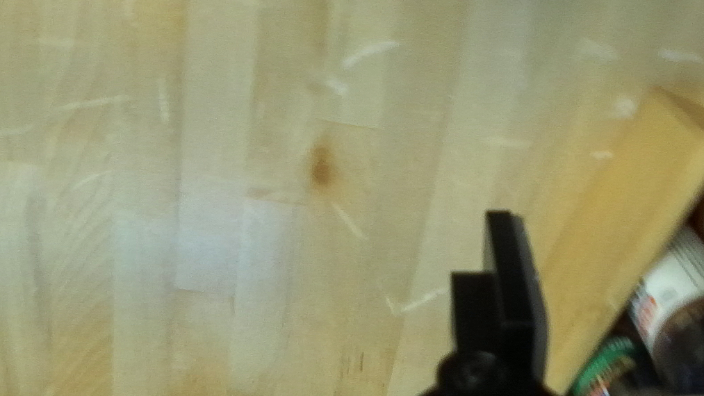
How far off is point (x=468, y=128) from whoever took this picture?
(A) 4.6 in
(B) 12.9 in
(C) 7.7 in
B
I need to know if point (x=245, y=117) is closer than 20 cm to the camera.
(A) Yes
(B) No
B
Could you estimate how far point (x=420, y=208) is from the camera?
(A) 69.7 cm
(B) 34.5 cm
B
